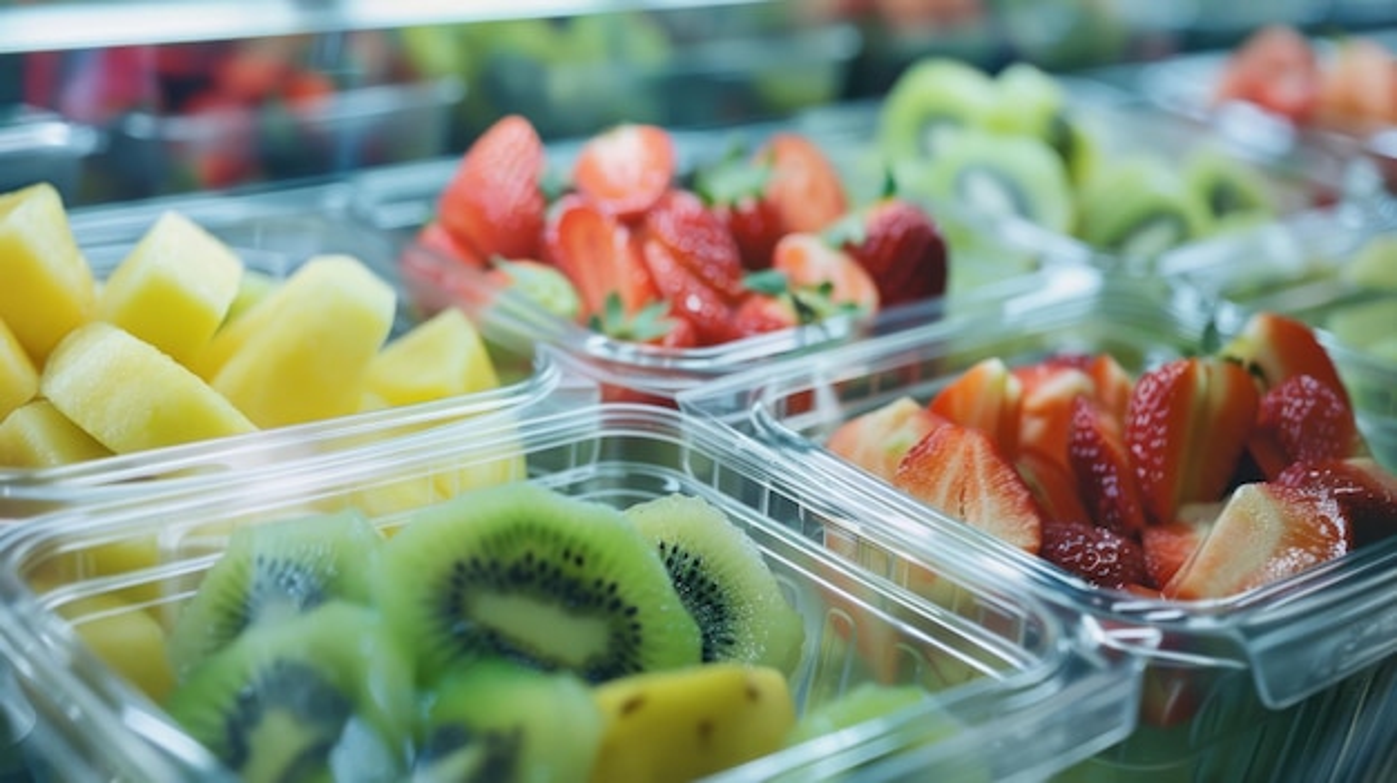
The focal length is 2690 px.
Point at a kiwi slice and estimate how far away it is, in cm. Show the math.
Pixel: (534, 587)
Opposite edges: (384, 561), (692, 621)
Size in pixels = √((692 - 384)² + (621 - 561)²) = 314 px
Real size ≈ 4.8 cm
Distance from the camera = focal length × real size / size in pixels = 2690 × 4.8 / 314 = 41.1 cm
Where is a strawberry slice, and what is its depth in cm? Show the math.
Pixel: (1261, 540)
Opposite edges: (1163, 590), (1342, 509)
Size in pixels = √((1342 - 1163)² + (590 - 509)²) = 196 px
Real size ≈ 3.4 cm
Distance from the camera = focal length × real size / size in pixels = 2690 × 3.4 / 196 = 46.7 cm
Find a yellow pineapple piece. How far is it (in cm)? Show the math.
Pixel: (132, 393)
Opposite edges: (50, 362), (251, 431)
Size in pixels = √((251 - 50)² + (431 - 362)²) = 213 px
Real size ≈ 3.6 cm
Distance from the camera = focal length × real size / size in pixels = 2690 × 3.6 / 213 = 45.5 cm
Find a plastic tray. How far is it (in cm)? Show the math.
Pixel: (639, 360)
Opposite edges: (405, 273), (1027, 286)
Size in pixels = √((1027 - 405)² + (286 - 273)²) = 622 px
Real size ≈ 12.9 cm
Distance from the camera = focal length × real size / size in pixels = 2690 × 12.9 / 622 = 55.8 cm
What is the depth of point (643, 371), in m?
0.527
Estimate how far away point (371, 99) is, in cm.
62.0
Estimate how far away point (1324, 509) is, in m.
0.474
